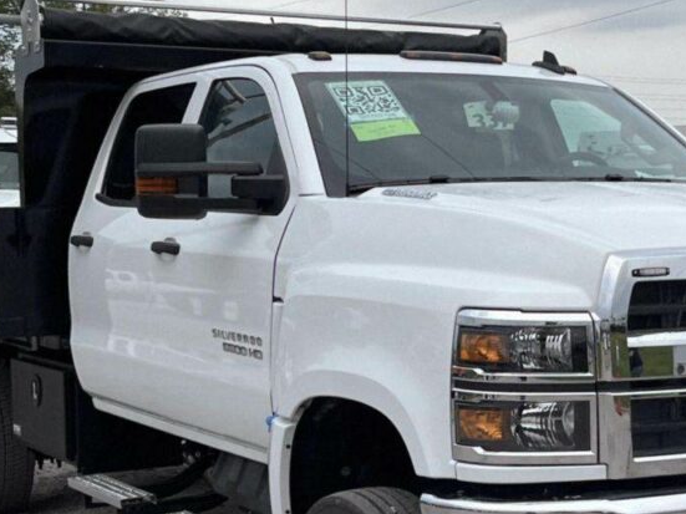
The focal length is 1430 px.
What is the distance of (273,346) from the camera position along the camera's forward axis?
4.62m

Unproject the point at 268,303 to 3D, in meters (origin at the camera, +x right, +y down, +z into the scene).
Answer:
(-0.24, 0.15, 4.68)

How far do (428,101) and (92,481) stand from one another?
2371 mm

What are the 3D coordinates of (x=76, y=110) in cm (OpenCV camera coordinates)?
(-120, -66, 659)

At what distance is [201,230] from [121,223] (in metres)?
0.81

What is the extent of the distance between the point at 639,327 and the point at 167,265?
2.34m

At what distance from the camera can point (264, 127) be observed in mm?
5080

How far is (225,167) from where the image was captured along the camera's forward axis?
4670 millimetres

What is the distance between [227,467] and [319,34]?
2.27 metres

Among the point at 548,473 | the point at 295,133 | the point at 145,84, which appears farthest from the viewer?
the point at 145,84

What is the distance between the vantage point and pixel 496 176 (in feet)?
15.9

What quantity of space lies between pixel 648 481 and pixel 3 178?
1055 centimetres

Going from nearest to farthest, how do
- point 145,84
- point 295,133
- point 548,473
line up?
point 548,473
point 295,133
point 145,84

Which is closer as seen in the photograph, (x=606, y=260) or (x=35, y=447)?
(x=606, y=260)

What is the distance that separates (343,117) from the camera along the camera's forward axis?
4.93 m

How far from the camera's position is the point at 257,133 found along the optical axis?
16.8 feet

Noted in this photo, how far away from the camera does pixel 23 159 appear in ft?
21.5

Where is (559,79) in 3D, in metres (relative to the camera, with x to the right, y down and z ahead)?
(0.87, -0.71, 5.72)

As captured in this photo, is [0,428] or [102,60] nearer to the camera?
[102,60]

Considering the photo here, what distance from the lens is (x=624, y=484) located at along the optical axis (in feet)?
12.0

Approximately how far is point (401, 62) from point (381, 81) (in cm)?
26

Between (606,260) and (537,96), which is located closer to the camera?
(606,260)

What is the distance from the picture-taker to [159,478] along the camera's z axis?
20.5 ft
